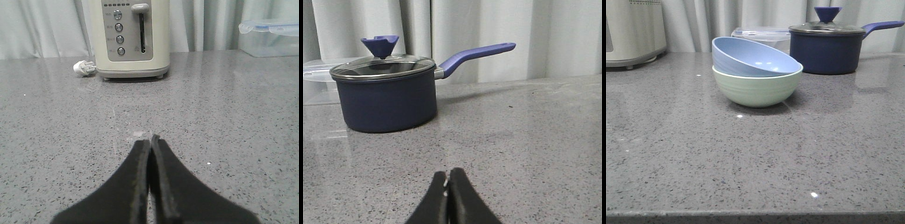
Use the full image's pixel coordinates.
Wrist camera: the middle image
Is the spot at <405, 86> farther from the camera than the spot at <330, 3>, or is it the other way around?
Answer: For the spot at <405, 86> versus the spot at <330, 3>, the deeper object is the spot at <330, 3>.
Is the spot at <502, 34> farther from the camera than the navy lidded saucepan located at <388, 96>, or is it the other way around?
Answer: For the spot at <502, 34> versus the navy lidded saucepan located at <388, 96>, the deeper object is the spot at <502, 34>.
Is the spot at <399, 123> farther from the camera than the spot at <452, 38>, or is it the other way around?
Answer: For the spot at <399, 123> versus the spot at <452, 38>, the deeper object is the spot at <452, 38>.
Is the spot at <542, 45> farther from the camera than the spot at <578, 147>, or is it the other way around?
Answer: For the spot at <542, 45> versus the spot at <578, 147>, the deeper object is the spot at <542, 45>.
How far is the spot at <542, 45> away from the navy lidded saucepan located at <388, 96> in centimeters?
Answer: The direct distance between the spot at <542, 45> and the navy lidded saucepan located at <388, 96> works out to 43.2cm.
